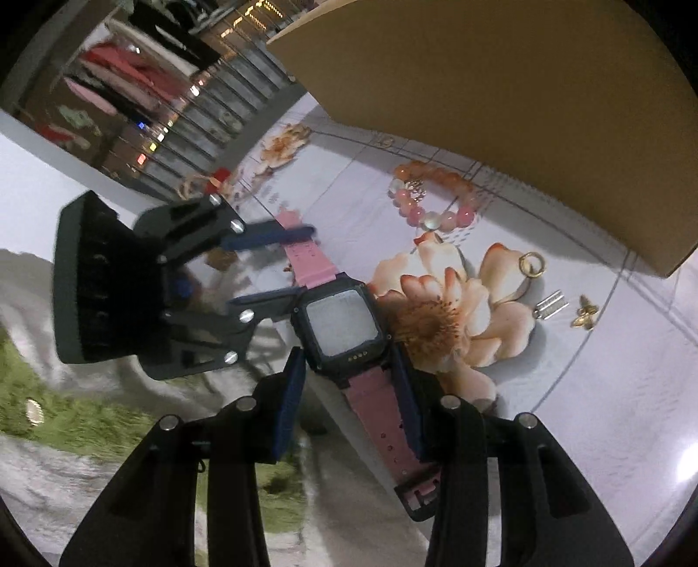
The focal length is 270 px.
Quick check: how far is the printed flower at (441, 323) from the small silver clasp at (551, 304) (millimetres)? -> 54 millimeters
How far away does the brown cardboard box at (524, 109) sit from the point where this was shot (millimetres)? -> 81 millimeters
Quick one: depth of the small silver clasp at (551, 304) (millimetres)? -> 92 millimeters
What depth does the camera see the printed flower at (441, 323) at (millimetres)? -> 119 millimeters
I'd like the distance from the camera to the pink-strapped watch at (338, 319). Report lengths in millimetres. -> 120 millimeters
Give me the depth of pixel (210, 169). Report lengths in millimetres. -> 2032 millimeters
